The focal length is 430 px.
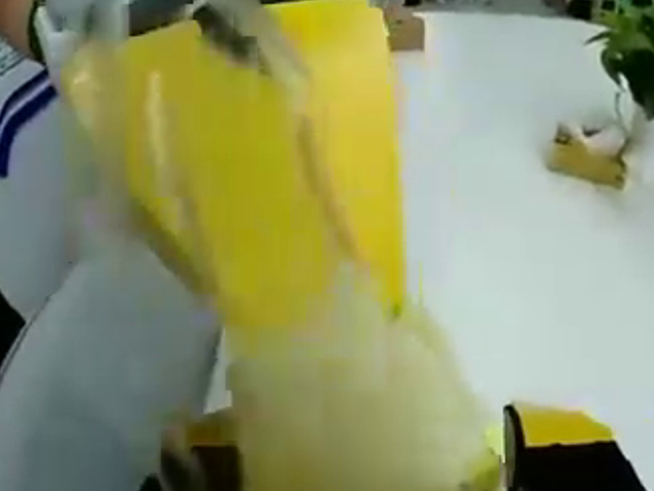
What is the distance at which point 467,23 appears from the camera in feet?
4.531

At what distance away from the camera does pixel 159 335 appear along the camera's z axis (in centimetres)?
40.7

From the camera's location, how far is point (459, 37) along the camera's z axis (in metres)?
1.220

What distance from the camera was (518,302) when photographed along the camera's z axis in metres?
0.443

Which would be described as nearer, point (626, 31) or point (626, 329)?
point (626, 329)

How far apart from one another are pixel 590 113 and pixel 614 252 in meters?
0.455

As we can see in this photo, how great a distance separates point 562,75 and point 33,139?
1.872 m

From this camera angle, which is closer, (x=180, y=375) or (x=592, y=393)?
(x=592, y=393)

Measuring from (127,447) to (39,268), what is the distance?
5.183 feet

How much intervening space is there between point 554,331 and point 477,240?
0.536 ft

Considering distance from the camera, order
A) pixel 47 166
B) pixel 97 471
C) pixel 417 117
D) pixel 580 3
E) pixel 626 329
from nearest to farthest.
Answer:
pixel 97 471
pixel 626 329
pixel 417 117
pixel 47 166
pixel 580 3

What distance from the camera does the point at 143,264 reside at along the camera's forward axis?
1.328 ft

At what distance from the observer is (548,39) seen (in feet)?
3.924

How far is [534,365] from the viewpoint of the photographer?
1.255 feet

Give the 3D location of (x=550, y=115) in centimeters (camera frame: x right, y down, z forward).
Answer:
(45.7, -27.0, 76.2)

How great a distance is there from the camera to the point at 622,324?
39.1 cm

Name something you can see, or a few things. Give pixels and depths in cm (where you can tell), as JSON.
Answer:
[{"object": "translucent pale-yellow silicone block", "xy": [331, 371]}, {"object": "small brown box", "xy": [588, 159], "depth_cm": 55.9}, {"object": "white table", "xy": [608, 290], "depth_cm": 42.8}]

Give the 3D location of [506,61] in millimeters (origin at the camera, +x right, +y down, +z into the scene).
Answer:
(487, -515, 1026)
